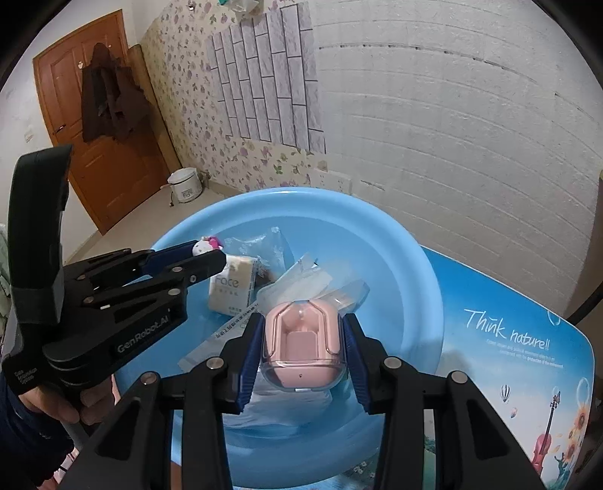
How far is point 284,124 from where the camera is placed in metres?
0.809

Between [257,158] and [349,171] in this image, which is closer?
[349,171]

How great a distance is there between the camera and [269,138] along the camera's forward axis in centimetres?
91.9

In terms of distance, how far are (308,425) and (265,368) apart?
8.6 cm

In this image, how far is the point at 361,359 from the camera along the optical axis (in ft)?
0.262

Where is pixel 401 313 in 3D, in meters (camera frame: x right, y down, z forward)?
(0.072, 0.040, 0.153)

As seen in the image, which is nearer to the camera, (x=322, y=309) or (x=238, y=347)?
(x=238, y=347)

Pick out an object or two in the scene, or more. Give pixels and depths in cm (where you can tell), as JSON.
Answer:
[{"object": "dark coat", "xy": [107, 100]}, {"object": "pink earbud case", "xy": [303, 345], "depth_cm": 10.0}, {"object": "brown wooden door", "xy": [119, 169], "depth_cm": 143.6}]

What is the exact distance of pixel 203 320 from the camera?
0.747 feet

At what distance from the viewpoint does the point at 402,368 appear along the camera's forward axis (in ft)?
0.230

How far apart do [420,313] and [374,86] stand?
646 millimetres

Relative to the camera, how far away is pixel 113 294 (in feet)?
0.303

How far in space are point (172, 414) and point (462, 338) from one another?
25.7 cm

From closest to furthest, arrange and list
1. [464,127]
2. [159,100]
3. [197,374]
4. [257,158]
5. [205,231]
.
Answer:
[197,374] < [205,231] < [464,127] < [257,158] < [159,100]

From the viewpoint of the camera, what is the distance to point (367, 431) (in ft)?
0.278

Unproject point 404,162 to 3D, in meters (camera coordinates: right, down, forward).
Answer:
(0.308, -0.292, 0.606)

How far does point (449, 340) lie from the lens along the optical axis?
0.194m

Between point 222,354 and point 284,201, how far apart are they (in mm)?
185
